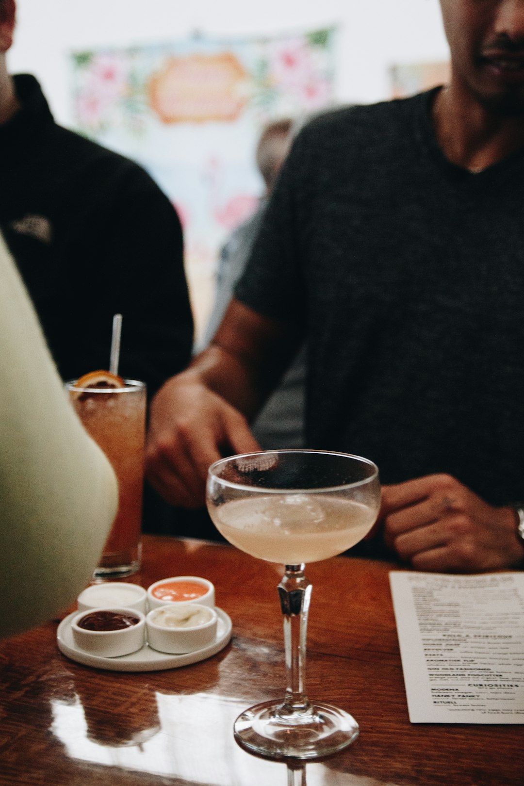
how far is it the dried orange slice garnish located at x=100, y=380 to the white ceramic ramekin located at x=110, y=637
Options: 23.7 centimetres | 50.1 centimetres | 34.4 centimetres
23.7 centimetres
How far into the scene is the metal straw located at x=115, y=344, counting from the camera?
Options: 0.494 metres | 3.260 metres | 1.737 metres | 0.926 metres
0.926 metres
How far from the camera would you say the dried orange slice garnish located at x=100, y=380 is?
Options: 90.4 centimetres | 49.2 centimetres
90.4 centimetres
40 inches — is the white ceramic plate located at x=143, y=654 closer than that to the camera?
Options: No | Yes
Yes
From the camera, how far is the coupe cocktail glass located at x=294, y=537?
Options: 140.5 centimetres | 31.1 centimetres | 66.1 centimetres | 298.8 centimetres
66.1 centimetres
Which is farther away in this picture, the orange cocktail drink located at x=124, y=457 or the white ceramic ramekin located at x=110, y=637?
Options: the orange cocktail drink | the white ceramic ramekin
the orange cocktail drink
